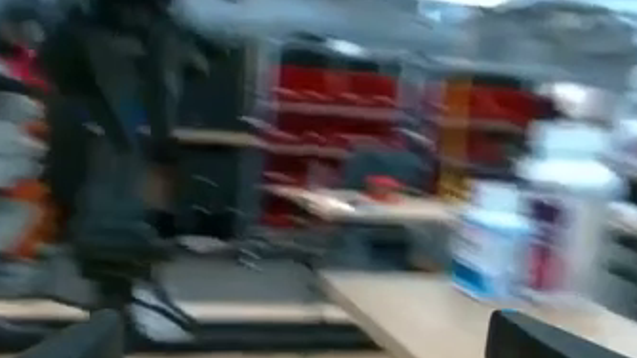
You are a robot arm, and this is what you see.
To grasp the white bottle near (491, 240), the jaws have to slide right.
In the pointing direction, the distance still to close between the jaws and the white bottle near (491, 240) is 0.299 m.
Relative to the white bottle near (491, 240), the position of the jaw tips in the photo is lower.
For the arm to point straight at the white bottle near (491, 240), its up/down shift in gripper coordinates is 0.103 m down.
